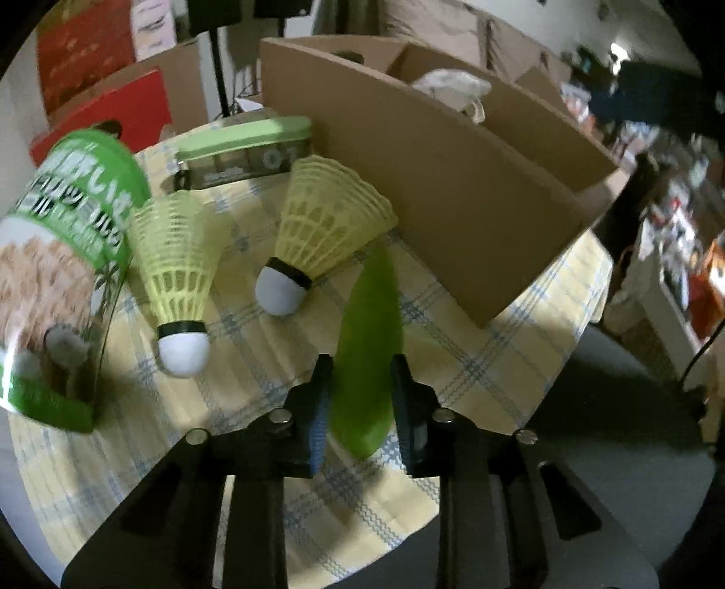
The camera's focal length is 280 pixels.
> What's the distance to the spot at pixel (469,235) from the camera position?
That's 14.0 cm.
> What's the distance to the spot at pixel (533,123) from the camera position?
That's 23.3 cm.
> What's the distance to the spot at pixel (355,69) from the camera position?
That's 14.4 cm.
> What's the distance to the spot at pixel (460,118) from the camera position?
That's 11.0 cm.
> What's the distance to the spot at pixel (367,338) from the camera position?
That's 12.5 cm.
> What's the distance to the spot at pixel (409,56) from the camera position?
That's 30.4 cm.
> What's the camera depth reading for the spot at pixel (324,367)?
Estimated at 10.9 cm.
